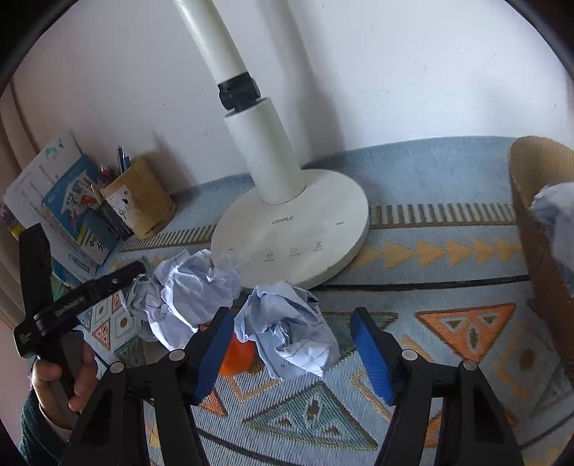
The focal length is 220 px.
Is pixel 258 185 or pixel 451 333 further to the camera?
pixel 258 185

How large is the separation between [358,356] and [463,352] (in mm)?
71

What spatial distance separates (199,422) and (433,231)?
24.2 centimetres

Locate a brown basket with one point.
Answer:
[534,254]

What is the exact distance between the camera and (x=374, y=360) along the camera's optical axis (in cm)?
7.8

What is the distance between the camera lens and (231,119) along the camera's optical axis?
155 millimetres

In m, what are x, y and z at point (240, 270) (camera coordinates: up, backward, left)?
(-0.014, -0.182, 0.041)

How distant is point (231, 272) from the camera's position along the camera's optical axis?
13.6 centimetres

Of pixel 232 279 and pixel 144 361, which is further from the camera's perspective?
pixel 144 361

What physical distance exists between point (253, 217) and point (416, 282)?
16.2 cm

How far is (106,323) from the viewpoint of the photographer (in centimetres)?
22.8

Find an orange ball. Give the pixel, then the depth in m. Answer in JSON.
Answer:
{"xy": [236, 355], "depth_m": 0.125}

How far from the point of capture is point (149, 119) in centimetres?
23.9

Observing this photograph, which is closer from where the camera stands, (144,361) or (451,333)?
(451,333)

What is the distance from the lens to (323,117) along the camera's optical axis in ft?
0.70

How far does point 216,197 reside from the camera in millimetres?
312

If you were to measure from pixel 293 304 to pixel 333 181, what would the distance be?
0.15 metres

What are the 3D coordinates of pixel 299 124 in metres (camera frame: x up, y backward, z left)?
(0.150, -0.227, -0.012)

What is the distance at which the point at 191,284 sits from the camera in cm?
11.8
